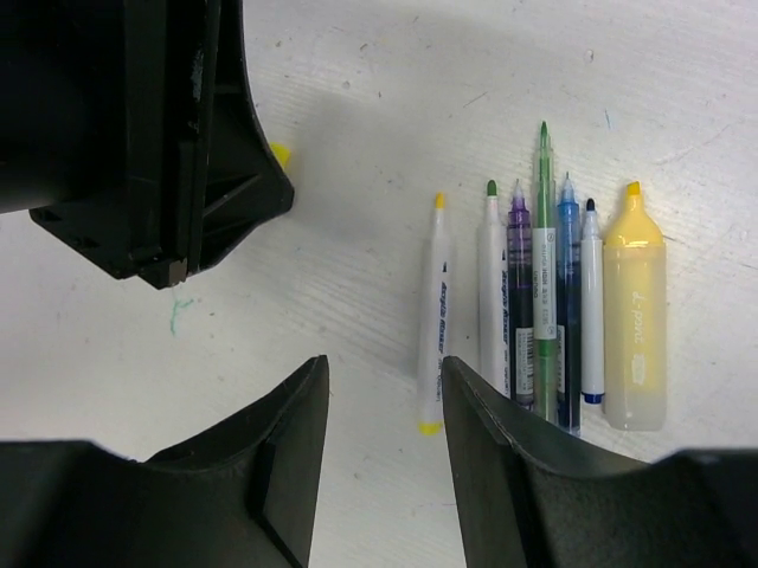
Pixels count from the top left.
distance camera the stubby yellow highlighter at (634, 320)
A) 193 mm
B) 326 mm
A)
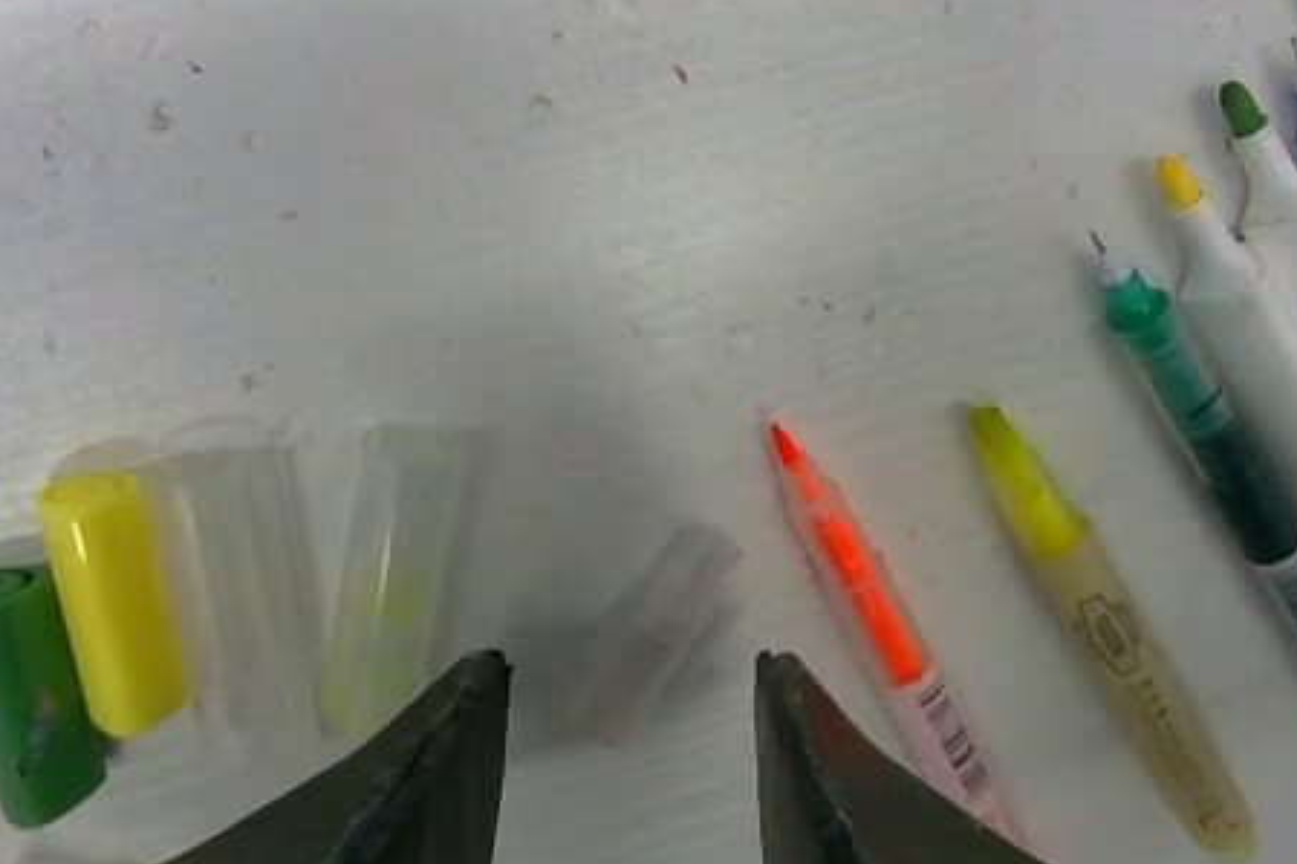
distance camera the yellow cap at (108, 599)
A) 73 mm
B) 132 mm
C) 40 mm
B)
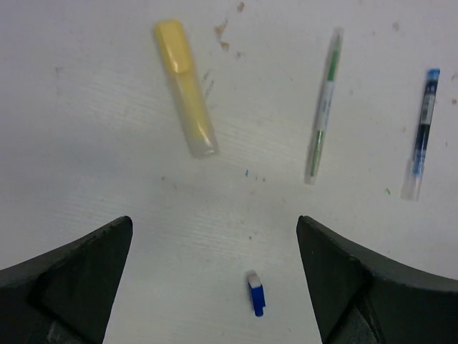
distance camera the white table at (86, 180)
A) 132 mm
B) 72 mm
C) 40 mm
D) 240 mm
D)
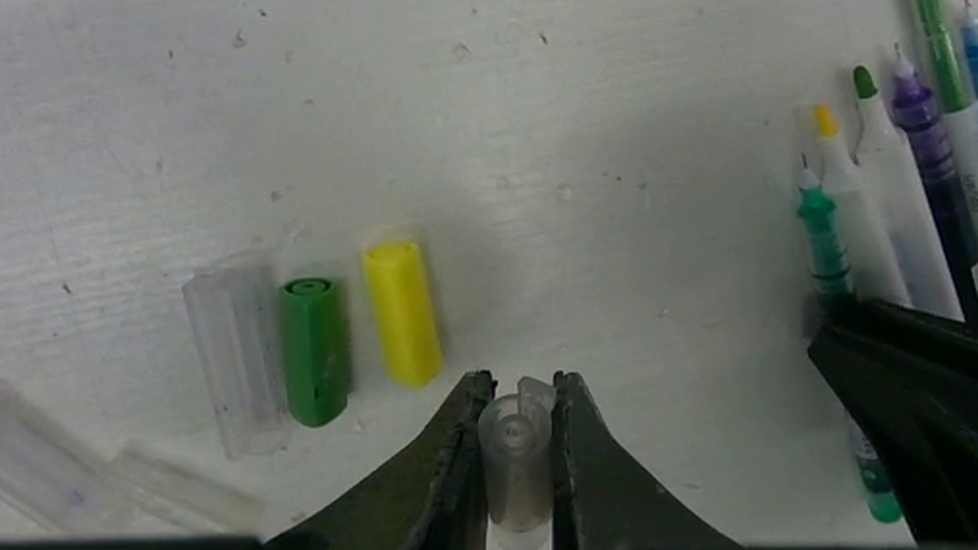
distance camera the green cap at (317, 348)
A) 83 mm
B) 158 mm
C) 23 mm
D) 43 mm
B)
